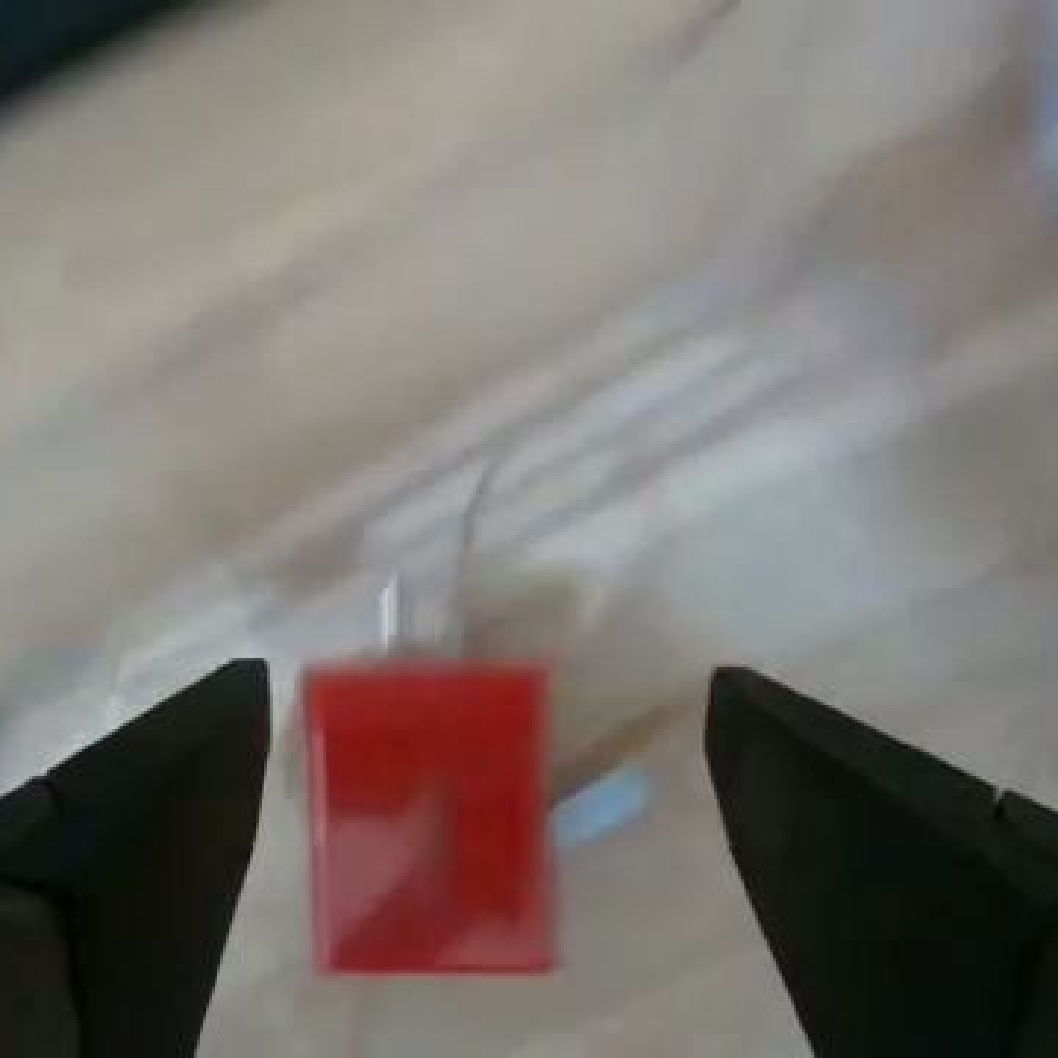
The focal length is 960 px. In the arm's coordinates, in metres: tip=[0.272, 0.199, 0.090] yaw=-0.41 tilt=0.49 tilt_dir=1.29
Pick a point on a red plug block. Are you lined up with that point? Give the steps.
Red plug block: pixel (430, 850)
Going straight down, the gripper lands at: (478, 691)
Gap right in the image ≈ -0.010 m
Gap up in the image ≈ -0.028 m
Image right, in the arm's axes = (cos(yaw), sin(yaw)) = (cos(-0.41), sin(-0.41)) = (0.917, -0.399)
Image up, in the arm's axes = (-sin(yaw), cos(yaw)) = (0.399, 0.917)
Move = gap right * image right + gap up * image up = -0.010 * (0.917, -0.399) + (-0.028) * (0.399, 0.917) = (-0.020, -0.022) m
Goal = tip + move = (0.272, 0.199) + (-0.020, -0.022) = (0.252, 0.177) m
Distance to move = sqrt((-0.020)^2 + (-0.022)^2) = 0.030 m
Lined up (within 0.02 m)? 0.030 >= 0.02, so no
